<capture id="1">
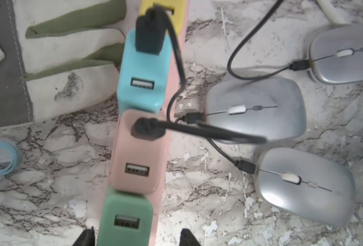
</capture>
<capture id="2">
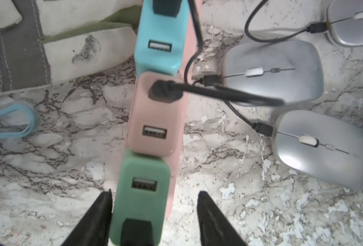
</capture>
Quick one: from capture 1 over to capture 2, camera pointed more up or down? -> down
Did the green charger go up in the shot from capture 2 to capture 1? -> no
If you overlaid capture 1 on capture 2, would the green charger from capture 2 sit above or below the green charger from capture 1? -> above
